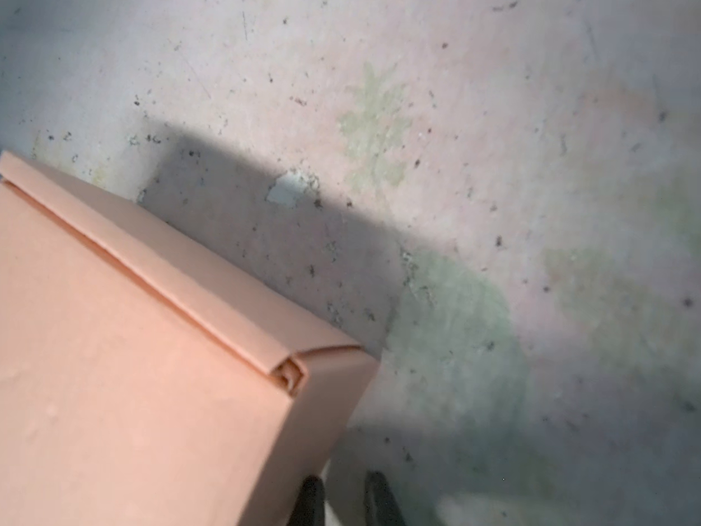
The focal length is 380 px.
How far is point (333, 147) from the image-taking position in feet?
0.37

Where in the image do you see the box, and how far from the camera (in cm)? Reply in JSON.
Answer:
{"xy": [83, 391], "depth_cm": 8.3}

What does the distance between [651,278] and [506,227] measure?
1.20 inches

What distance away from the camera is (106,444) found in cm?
7.8

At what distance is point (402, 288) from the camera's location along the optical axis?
0.330 ft

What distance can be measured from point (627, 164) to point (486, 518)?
0.08 metres

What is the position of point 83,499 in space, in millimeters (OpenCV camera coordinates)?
(-58, 48, 79)

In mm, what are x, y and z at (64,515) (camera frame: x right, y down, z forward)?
(-64, 53, 81)

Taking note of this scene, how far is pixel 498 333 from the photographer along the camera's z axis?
9.1cm

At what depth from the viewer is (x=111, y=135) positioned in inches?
5.83

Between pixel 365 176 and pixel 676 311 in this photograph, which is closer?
pixel 676 311

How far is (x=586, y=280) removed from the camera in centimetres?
8.7

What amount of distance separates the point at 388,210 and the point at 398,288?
0.066ft

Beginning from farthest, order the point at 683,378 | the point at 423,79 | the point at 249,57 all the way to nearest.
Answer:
the point at 249,57
the point at 423,79
the point at 683,378

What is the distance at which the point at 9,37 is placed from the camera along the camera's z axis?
0.18 m

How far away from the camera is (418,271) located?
10.0cm

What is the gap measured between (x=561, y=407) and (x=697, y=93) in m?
0.07

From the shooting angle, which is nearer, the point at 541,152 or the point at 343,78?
the point at 541,152
